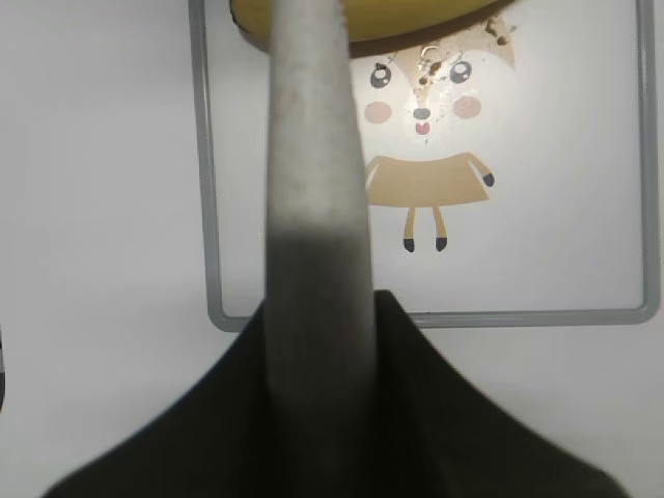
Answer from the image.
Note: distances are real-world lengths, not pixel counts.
Between the spot at pixel (632, 369) and the spot at pixel (23, 80), what's the distance? Use a full sentence.
Answer:
The direct distance between the spot at pixel (632, 369) and the spot at pixel (23, 80) works out to 34.5 cm.
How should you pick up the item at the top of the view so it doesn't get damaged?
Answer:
Grip it gently around the middle
Depth to the spot at pixel (236, 176), please. Use a full sentence.
Answer:
Looking through the camera, the spot at pixel (236, 176) is about 26.1 cm away.
Tell me the distance from the viewpoint to the banana located at (362, 21). Use a full sentence.
Answer:
From where the picture was taken, the banana located at (362, 21) is about 22.7 cm away.
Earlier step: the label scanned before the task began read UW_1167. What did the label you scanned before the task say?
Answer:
UW_1167
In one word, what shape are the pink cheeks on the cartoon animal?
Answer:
Round
I want to know how far the spot at pixel (227, 26) is from the banana located at (362, 21). Reply in plain English.
Answer:
Straight-line distance, the spot at pixel (227, 26) to the banana located at (362, 21): 7.2 cm.
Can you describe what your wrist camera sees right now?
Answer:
A white board with a grey border and a cartoon animal printed on it lies on a pale surface. A yellow, curved object rests across the top of the board. A blurry grey bar with a dark base runs up the view from the bottom edge, close to the camera.
